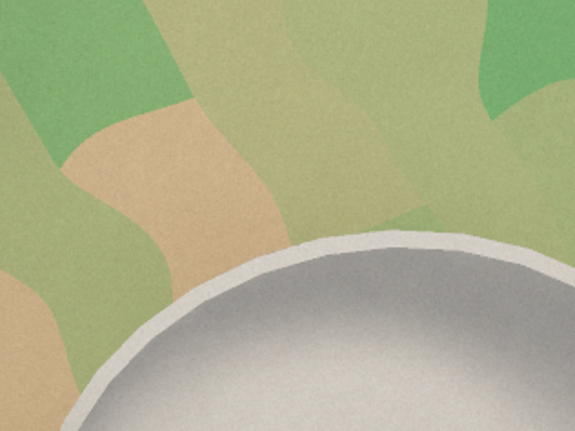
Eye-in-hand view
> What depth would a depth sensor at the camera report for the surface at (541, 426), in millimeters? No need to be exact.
The estimated depth of the surface at (541, 426) from the camera is 168 mm.
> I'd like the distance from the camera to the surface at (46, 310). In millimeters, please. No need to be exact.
The surface at (46, 310) lies at roughly 163 mm from the camera.
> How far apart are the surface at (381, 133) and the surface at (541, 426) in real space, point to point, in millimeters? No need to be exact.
A string stretched from the surface at (381, 133) to the surface at (541, 426) would measure 78 mm.
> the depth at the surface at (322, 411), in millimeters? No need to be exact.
Looking through the camera, the surface at (322, 411) is about 168 mm away.
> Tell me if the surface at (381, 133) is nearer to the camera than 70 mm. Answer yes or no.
No.
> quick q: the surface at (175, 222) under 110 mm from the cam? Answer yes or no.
No.
